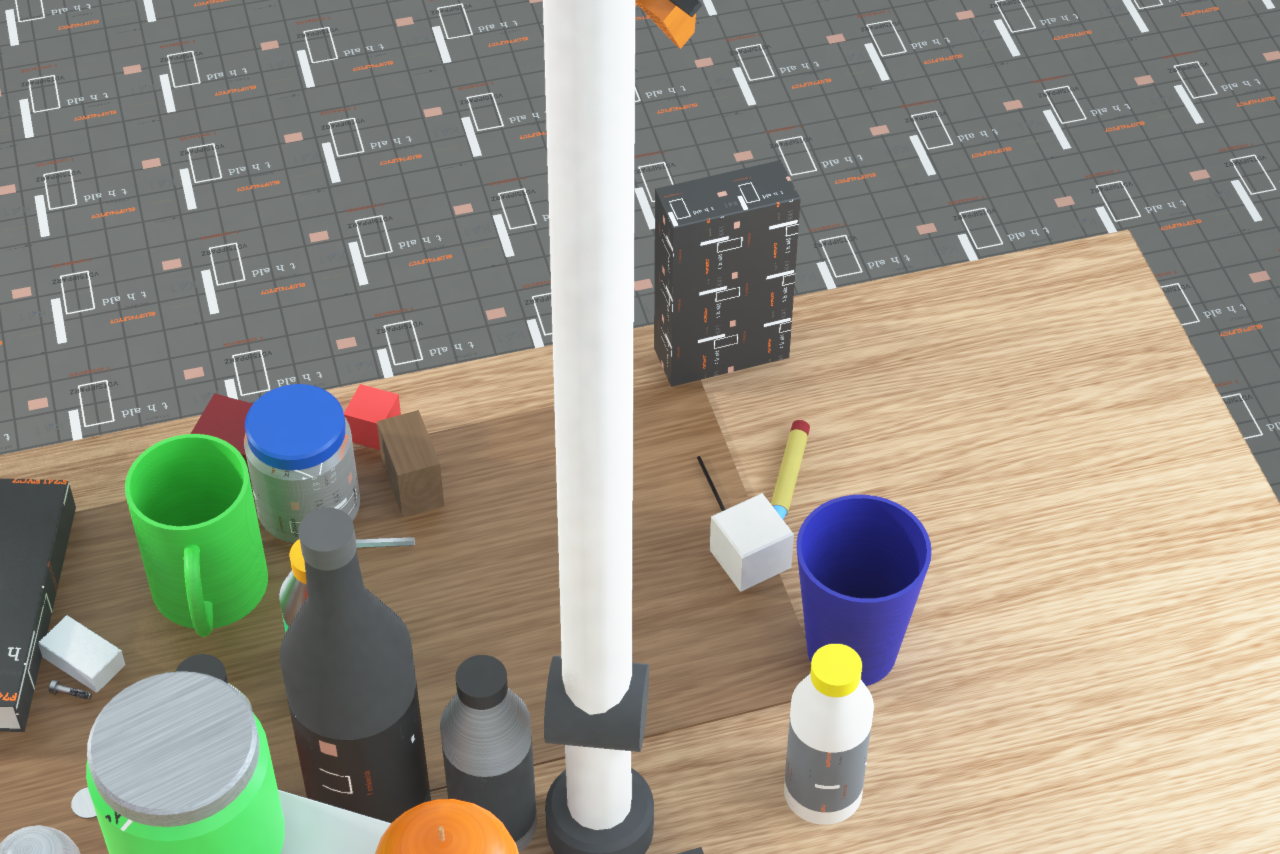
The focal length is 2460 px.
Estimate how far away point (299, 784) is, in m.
1.58
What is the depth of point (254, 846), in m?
1.21
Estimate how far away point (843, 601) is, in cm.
153.5
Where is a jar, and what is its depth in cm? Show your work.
Location: (183, 770)
Edge pixels: (87, 762), (271, 762)
Size in the image = 271 - 87 = 184 px
Real size ≈ 8.7 cm
Depth = focal length * real size / size in the image = 2460 * 8.7 / 184 = 116.3 cm
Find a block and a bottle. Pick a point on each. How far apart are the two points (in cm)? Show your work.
Block: pixel (410, 463), depth ≈ 168.7 cm
Bottle: pixel (828, 738), depth ≈ 148.6 cm
Offset across the image ≈ 31.6 cm
Depth offset = 168.7 - 148.6 = 20.1 cm
Straight-line distance = sqrt(offset across the image^2 + depth offset^2) = sqrt(31.6^2 + 20.1^2) = 37.5 cm
